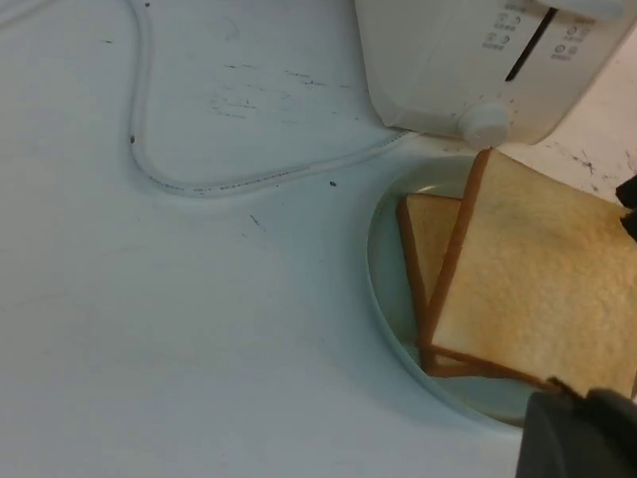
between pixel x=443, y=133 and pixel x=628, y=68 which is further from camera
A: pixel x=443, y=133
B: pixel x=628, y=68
B
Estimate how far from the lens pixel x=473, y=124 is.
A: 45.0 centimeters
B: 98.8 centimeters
A
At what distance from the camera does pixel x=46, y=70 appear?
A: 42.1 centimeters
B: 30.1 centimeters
A
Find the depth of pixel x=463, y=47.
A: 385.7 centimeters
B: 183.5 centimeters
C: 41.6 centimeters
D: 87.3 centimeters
C
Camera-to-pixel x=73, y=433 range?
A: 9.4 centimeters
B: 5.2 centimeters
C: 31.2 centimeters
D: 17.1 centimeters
C
